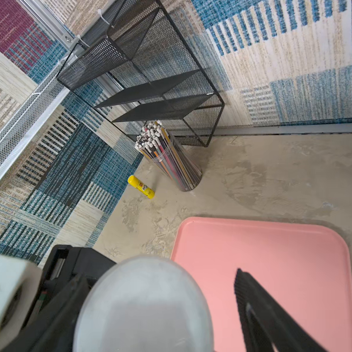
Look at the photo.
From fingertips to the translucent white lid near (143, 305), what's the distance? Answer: Approximately 1.5 centimetres.
